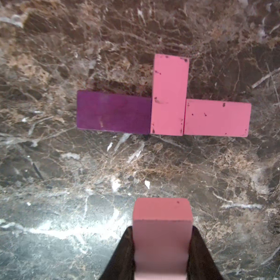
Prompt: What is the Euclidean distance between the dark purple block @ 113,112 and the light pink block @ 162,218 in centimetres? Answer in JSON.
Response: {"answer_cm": 8.8}

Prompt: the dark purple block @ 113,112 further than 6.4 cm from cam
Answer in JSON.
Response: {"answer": true}

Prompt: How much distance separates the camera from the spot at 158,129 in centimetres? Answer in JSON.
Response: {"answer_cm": 13.5}

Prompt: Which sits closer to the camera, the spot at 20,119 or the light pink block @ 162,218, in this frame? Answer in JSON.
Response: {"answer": "light pink block @ 162,218"}

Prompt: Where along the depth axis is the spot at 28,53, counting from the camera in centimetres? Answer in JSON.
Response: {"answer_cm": 14.2}

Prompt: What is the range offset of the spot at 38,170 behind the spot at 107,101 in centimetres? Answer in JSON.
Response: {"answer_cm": 2.2}

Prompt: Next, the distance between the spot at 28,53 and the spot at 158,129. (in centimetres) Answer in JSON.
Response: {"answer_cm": 12.1}

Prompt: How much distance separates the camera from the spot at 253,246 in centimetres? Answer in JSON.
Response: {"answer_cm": 16.4}

